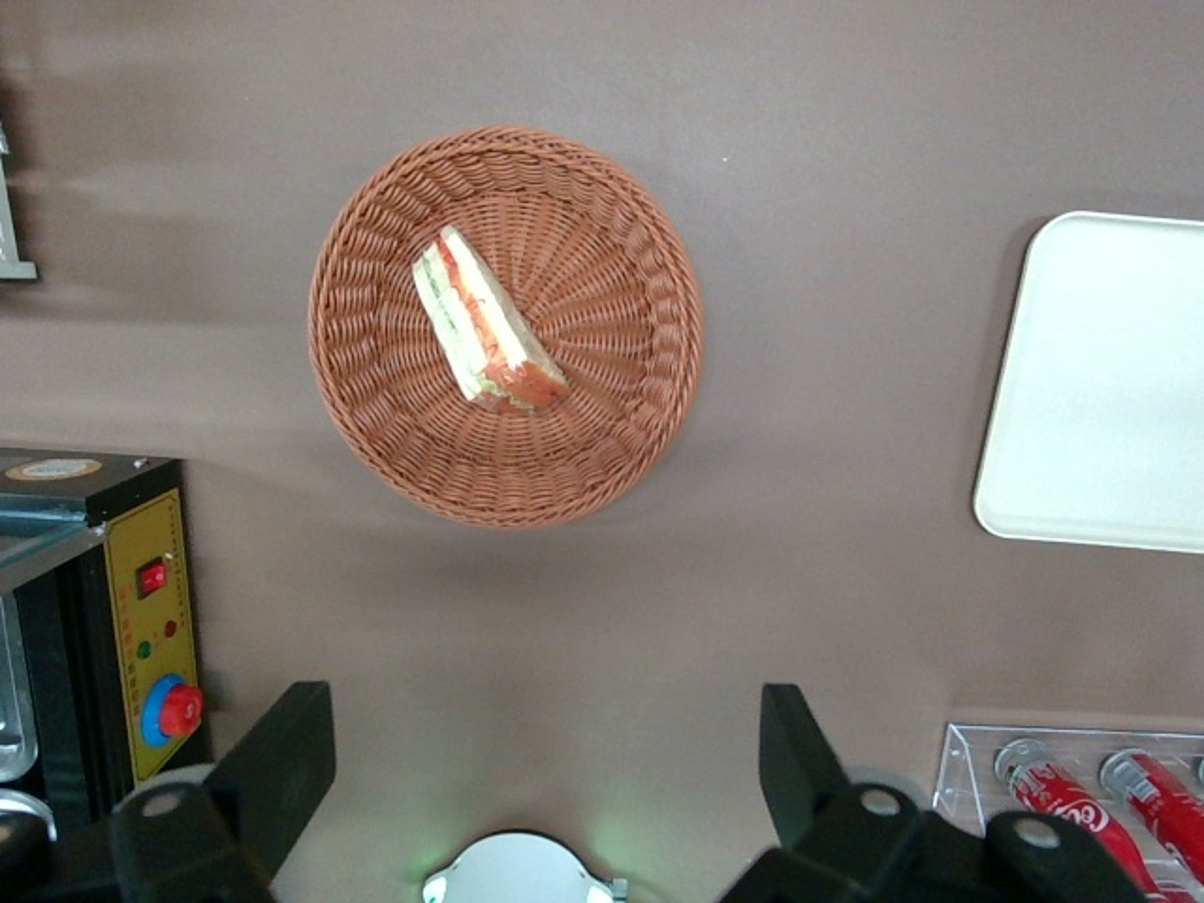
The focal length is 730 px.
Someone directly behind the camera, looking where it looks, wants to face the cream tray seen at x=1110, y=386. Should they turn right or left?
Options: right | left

right

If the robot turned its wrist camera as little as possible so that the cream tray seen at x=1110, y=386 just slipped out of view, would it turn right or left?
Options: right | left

left

